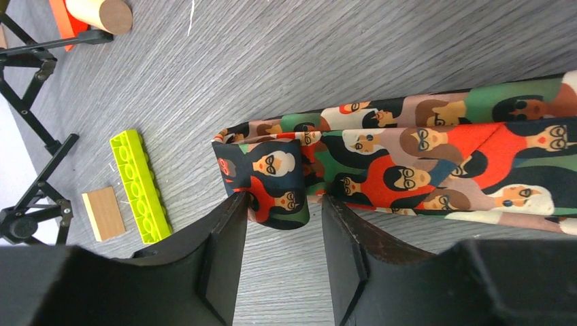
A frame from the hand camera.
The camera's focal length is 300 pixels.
> If someone viewed this photo upside down, would the small wooden block at pixel (101, 203) look higher than the pale wooden roller to them?
yes
> To make the centring error on the small wooden block at pixel (101, 203) worse, should the camera be rotated right or left?
right
> Suppose another picture is butted against this photo's left edge. Is the small wooden block at pixel (101, 203) nearer that shared border than the opposite edge?
yes
